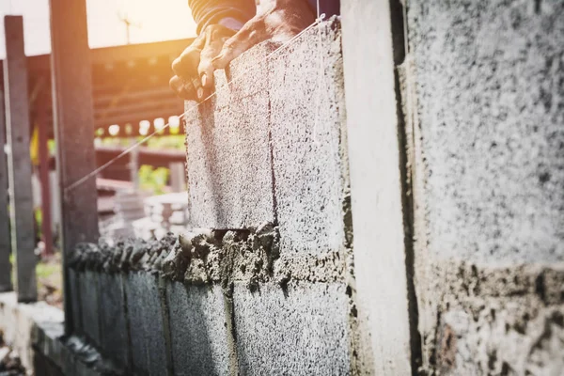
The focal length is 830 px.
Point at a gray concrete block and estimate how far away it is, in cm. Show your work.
Location: (309, 142)
Endpoints: (309, 31), (309, 251)
Span in the image = 251 - 31 = 220 px
True span ≈ 20.8 cm
Distance = focal length · true span / span in the image = 830 · 20.8 / 220 = 78.5 cm
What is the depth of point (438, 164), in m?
0.650
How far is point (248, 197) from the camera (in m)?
0.902
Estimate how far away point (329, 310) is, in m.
0.768
